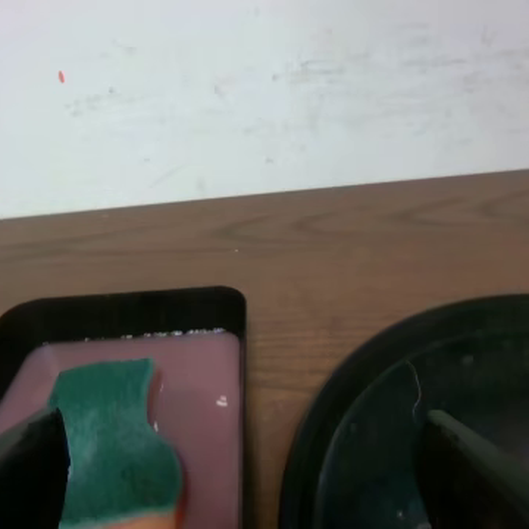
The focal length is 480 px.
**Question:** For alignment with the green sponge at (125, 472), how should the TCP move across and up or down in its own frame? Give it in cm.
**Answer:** left: 5.9 centimeters, down: 13.0 centimeters

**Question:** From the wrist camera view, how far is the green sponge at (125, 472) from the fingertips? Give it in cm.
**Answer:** about 17.5 centimeters

